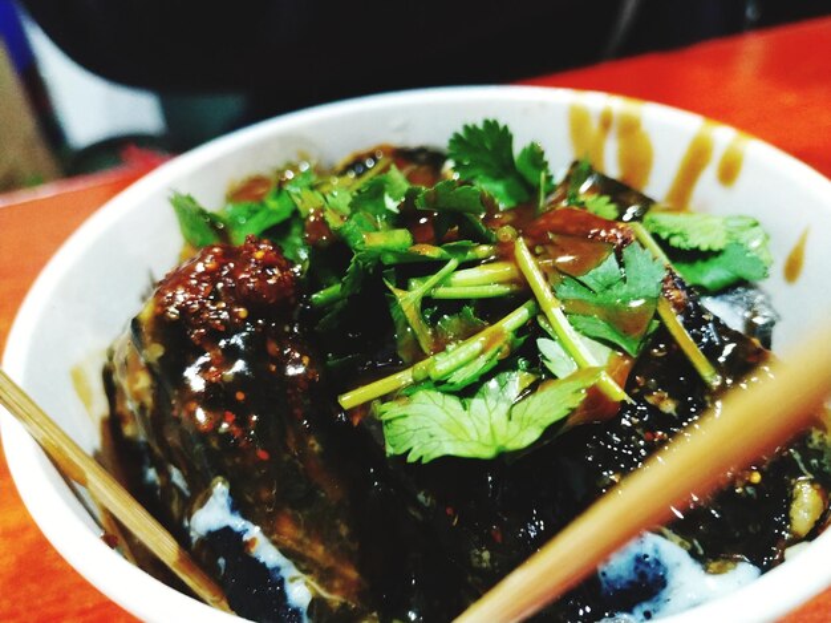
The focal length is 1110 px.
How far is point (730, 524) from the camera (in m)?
0.16
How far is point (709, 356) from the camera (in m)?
0.17
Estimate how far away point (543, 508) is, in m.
0.16
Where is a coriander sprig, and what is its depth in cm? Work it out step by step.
Location: (562, 320)
Edges: (514, 243), (616, 401)
Apparent size = sqrt((616 - 514)**2 + (401 - 243)**2) = 188 px
Real size ~ 2.8 cm
Distance = focal length * real size / apparent size = 1110 * 2.8 / 188 = 16.5 cm
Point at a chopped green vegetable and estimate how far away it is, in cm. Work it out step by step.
Location: (479, 417)
Edges: (384, 436), (596, 380)
Apparent size = sqrt((596 - 384)**2 + (436 - 380)**2) = 219 px
Real size ~ 3.1 cm
Distance = focal length * real size / apparent size = 1110 * 3.1 / 219 = 15.7 cm
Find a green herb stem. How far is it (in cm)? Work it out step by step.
Location: (438, 361)
Edges: (343, 407), (536, 311)
Apparent size = sqrt((536 - 343)**2 + (407 - 311)**2) = 216 px
Real size ~ 3.2 cm
Distance = focal length * real size / apparent size = 1110 * 3.2 / 216 = 16.4 cm
